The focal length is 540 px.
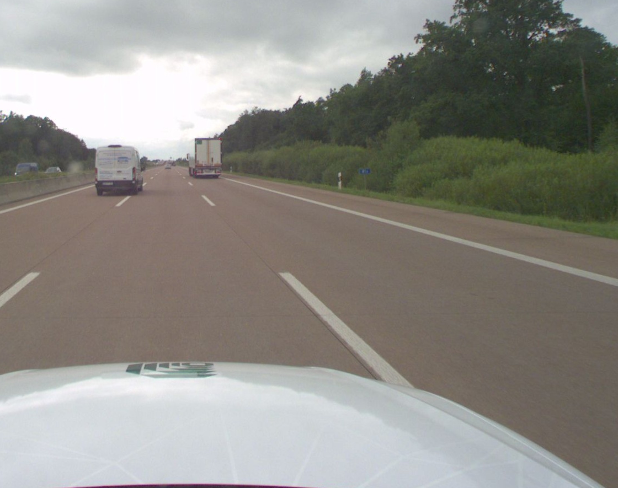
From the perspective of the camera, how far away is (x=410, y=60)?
62343mm

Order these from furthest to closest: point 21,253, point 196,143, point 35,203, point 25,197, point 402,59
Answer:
1. point 402,59
2. point 196,143
3. point 25,197
4. point 35,203
5. point 21,253

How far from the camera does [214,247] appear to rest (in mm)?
9527

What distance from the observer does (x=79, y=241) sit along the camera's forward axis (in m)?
9.78

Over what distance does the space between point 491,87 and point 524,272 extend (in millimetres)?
53777

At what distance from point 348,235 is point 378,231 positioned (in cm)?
87

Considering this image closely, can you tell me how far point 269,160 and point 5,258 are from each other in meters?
57.0

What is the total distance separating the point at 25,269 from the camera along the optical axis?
7.07 meters

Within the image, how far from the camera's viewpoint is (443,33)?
210 ft

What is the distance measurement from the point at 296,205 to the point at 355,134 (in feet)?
201

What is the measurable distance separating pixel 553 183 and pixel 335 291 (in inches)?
742

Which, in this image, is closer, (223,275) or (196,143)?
(223,275)

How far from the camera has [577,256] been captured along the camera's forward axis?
9776mm

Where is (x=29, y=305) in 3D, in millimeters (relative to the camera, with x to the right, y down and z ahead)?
(-2971, 701, 5343)

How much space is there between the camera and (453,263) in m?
8.79

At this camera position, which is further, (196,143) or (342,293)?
(196,143)

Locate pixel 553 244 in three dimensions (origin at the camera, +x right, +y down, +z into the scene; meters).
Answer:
(4.01, -0.09, 10.93)

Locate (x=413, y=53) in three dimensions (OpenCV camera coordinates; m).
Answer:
(11.93, -22.56, 67.06)

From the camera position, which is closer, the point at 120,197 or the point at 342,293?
the point at 342,293

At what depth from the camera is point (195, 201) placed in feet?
67.4

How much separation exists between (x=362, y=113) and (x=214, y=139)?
1461 inches

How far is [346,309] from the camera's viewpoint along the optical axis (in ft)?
19.5

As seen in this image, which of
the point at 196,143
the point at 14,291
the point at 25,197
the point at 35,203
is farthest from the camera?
the point at 196,143
